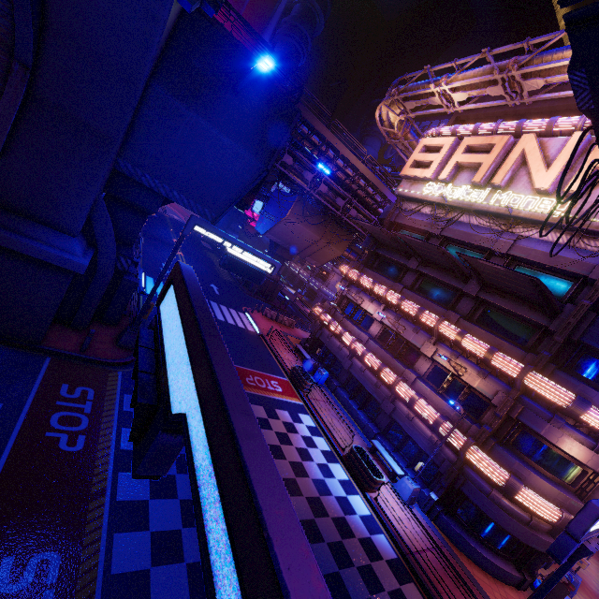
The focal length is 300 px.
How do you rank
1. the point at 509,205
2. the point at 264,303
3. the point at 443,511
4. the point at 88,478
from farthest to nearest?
the point at 264,303
the point at 509,205
the point at 443,511
the point at 88,478

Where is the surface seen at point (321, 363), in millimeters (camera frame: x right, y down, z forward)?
(1981, 5773, 26969)

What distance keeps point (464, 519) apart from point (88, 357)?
19999mm

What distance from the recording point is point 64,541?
23.3ft

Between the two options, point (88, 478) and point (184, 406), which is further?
point (88, 478)

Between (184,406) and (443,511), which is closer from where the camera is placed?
(184,406)

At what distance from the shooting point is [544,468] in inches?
569

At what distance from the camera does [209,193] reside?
1428 cm

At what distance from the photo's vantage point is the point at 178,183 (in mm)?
13906

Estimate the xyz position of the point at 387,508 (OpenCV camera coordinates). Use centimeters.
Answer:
(430, 1027, 1471)

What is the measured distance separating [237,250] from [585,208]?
17.6 metres

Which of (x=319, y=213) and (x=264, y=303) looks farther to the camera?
(x=264, y=303)

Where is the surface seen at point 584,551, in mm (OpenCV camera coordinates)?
(6475, 5731, 6805)

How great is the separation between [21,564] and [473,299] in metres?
21.8

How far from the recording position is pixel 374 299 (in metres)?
24.6

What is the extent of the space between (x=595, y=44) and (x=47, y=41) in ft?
45.3

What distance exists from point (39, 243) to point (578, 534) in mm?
16973

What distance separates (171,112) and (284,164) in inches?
797

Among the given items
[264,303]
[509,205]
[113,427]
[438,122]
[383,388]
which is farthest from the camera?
[438,122]

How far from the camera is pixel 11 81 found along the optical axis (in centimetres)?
876

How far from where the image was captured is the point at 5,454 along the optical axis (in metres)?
8.02

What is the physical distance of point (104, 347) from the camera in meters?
13.8

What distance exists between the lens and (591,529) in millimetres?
6941
